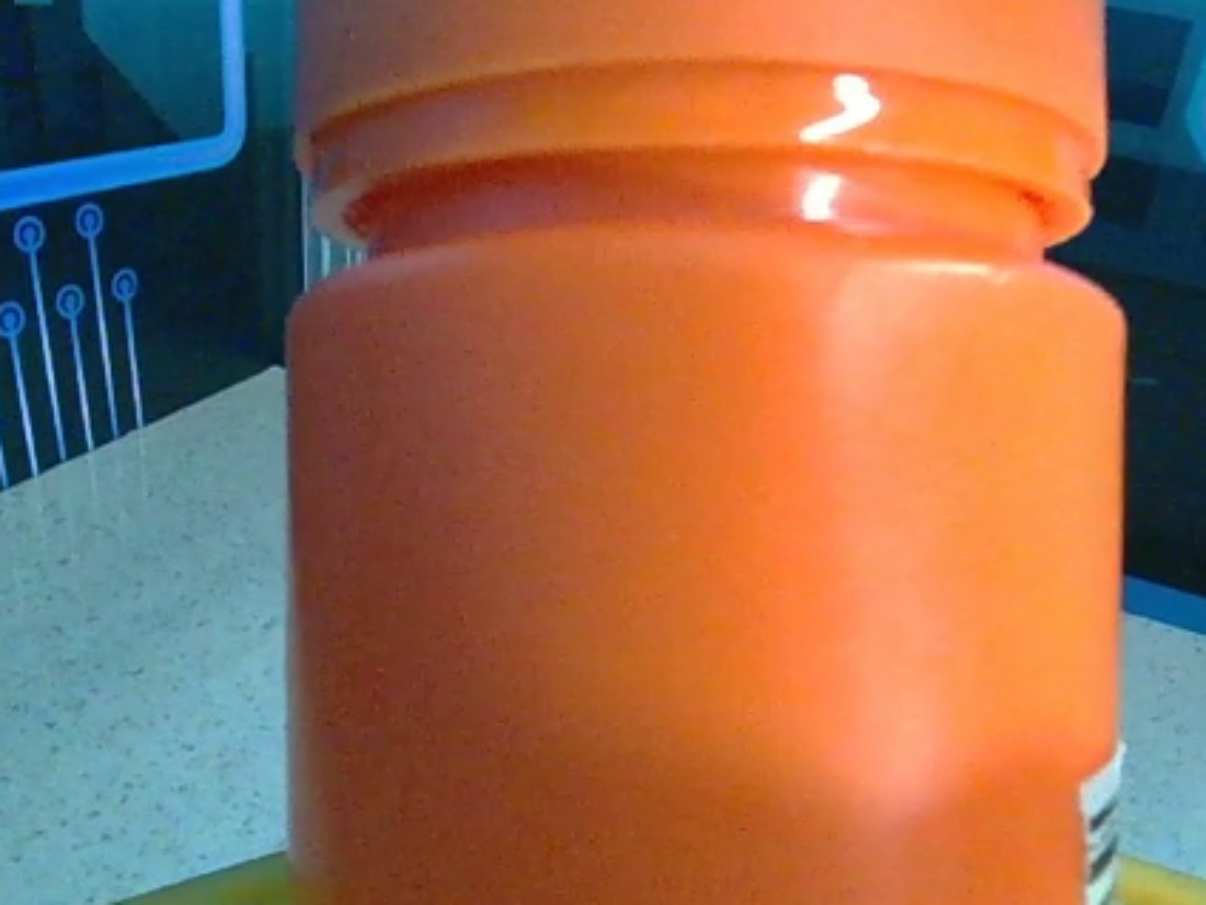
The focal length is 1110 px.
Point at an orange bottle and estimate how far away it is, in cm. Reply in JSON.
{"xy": [709, 442], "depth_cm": 4.6}
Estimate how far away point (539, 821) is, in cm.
4.8
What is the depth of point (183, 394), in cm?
67.2
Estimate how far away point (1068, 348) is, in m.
0.053
